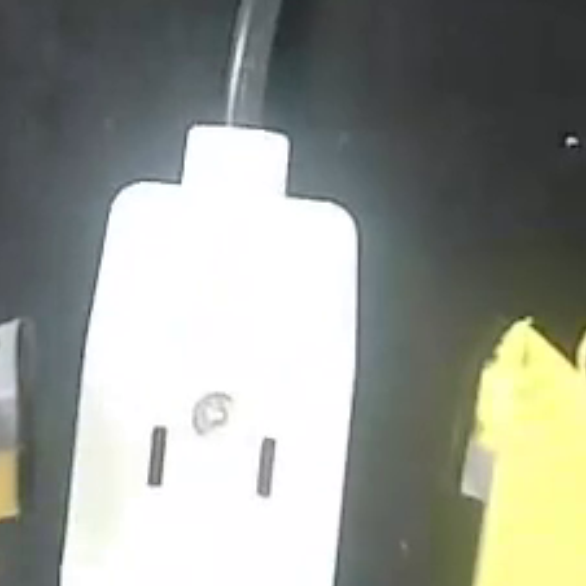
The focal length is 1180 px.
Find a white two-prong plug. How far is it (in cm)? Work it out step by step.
Pixel: (219, 353)
Endpoints: (84, 372), (352, 399)
Size in pixels = sqrt((352 - 84)**2 + (399 - 372)**2) = 269 px
Real size ~ 2.8 cm
Depth = focal length * real size / size in pixels = 1180 * 2.8 / 269 = 12.3 cm
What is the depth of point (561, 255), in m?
0.15
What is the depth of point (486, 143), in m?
0.15
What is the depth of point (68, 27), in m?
0.15
